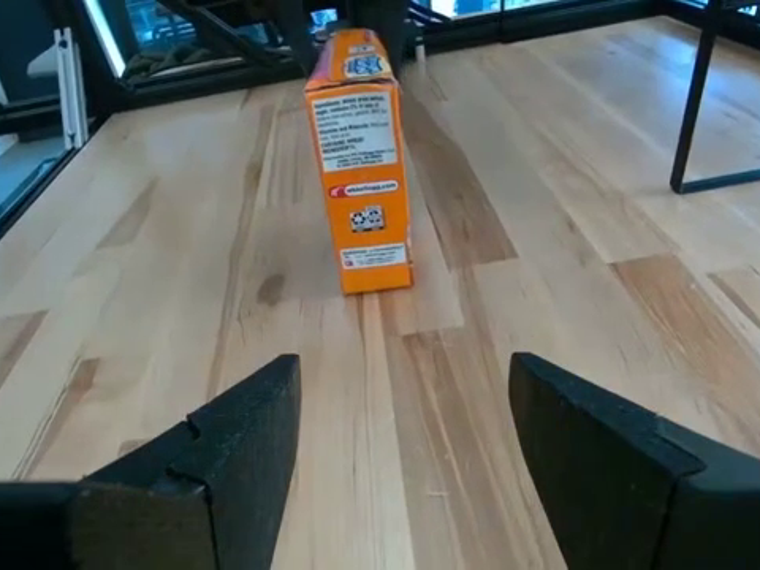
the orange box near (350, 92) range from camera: 23.0 cm
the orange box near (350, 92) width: 4.1 cm
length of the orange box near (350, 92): 14.2 cm
